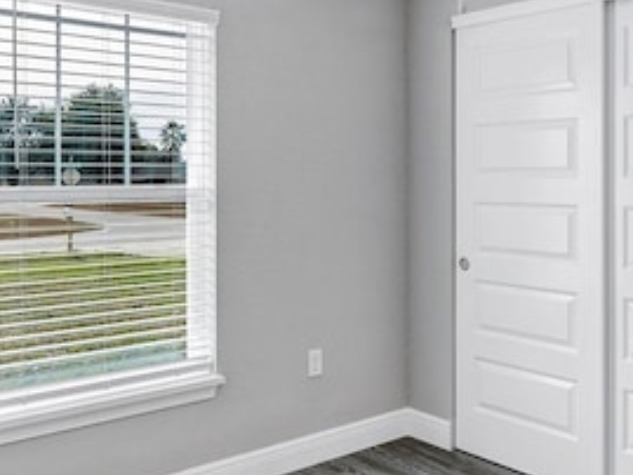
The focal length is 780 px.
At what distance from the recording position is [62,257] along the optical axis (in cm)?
290

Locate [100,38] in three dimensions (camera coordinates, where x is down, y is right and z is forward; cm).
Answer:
(-75, -81, 292)

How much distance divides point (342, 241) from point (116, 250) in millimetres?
1103

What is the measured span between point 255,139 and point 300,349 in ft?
3.19

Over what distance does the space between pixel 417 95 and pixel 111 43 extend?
1571mm

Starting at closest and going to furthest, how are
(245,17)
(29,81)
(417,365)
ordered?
1. (29,81)
2. (245,17)
3. (417,365)

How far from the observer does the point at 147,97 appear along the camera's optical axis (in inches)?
121

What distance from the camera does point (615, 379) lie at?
10.3 ft

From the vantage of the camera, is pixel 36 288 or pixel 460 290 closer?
pixel 36 288

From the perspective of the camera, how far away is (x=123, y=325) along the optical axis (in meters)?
3.09

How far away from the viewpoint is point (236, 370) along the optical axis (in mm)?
3381

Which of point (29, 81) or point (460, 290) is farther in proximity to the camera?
point (460, 290)

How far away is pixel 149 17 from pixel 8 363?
1381 millimetres

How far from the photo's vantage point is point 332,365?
372cm

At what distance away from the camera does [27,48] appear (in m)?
2.75

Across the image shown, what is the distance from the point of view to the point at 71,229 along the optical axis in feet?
9.56

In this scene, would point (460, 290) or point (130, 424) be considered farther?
point (460, 290)

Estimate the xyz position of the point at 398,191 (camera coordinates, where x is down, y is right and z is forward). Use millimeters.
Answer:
(-237, 417, 3919)

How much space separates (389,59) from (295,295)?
1.26 m

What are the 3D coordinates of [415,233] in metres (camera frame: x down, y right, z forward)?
(-0.02, 0.50, 3.95)

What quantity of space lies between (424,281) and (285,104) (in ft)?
3.81

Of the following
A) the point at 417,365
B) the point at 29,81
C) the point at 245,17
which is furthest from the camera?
the point at 417,365

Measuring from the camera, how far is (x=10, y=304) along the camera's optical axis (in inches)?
110
